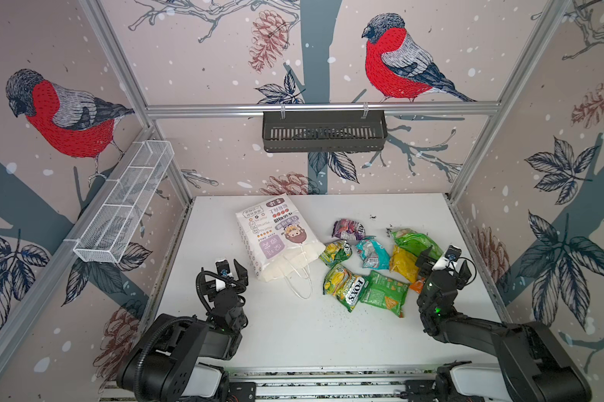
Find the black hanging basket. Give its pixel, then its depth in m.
(280, 133), 0.950 m
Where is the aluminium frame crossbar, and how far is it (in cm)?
(362, 110), 91.6 cm
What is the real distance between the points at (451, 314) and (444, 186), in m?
0.70
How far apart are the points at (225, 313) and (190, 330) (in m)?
0.17
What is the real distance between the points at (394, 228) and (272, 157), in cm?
56.6
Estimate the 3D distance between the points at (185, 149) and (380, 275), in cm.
87.0
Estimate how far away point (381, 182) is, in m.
1.22
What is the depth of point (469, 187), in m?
1.18
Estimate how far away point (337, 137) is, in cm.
106.5
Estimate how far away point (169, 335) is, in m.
0.51
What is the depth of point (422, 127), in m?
1.02
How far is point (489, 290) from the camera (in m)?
0.99
